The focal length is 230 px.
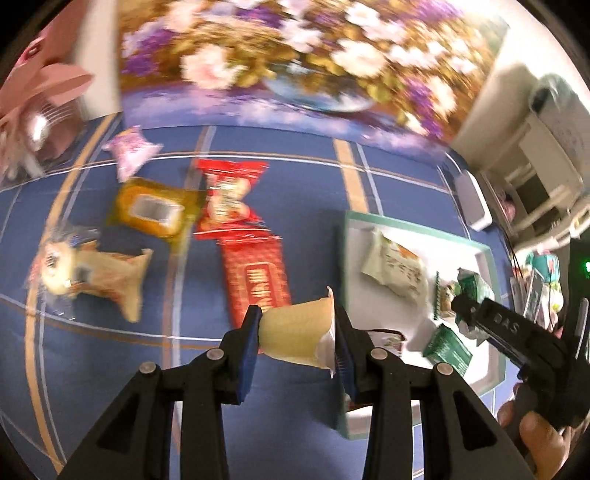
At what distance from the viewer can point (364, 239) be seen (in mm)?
258

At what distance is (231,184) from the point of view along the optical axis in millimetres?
195

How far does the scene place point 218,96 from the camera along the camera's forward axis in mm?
254

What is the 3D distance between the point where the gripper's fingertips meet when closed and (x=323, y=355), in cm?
4.0

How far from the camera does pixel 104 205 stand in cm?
20.7

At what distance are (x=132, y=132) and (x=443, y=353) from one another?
481 millimetres

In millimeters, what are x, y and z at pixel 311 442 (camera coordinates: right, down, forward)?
(17, 181, 161)

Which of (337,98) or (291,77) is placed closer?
(291,77)

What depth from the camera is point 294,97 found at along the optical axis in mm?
270

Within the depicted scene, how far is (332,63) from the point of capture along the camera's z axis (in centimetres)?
22.6

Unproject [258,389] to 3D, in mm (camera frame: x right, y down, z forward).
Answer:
(-32, 122, 176)

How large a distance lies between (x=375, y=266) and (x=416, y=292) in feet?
0.197

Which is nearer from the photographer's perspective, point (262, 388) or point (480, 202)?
point (262, 388)

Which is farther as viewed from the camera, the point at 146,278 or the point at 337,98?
the point at 337,98

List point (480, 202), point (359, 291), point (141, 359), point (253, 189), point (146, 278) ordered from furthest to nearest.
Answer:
1. point (480, 202)
2. point (253, 189)
3. point (359, 291)
4. point (146, 278)
5. point (141, 359)

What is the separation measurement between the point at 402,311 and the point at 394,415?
0.213 metres

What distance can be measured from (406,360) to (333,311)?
177mm

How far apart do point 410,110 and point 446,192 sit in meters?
0.173

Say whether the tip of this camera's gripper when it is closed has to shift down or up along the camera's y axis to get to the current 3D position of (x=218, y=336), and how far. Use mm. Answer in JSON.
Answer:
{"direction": "down", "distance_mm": 41}

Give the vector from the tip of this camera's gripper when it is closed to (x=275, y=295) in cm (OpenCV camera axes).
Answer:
(-1.7, 0.4, 7.4)

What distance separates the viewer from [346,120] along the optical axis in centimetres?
30.6

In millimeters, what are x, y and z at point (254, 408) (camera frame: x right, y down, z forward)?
(-36, 139, 167)

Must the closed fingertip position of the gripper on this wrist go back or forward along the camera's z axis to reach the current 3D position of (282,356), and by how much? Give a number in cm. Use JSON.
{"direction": "back", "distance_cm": 2.5}

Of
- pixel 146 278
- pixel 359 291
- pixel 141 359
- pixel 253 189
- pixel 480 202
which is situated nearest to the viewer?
pixel 141 359

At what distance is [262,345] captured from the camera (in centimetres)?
10.8

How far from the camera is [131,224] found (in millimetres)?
184

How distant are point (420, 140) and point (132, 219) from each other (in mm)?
455
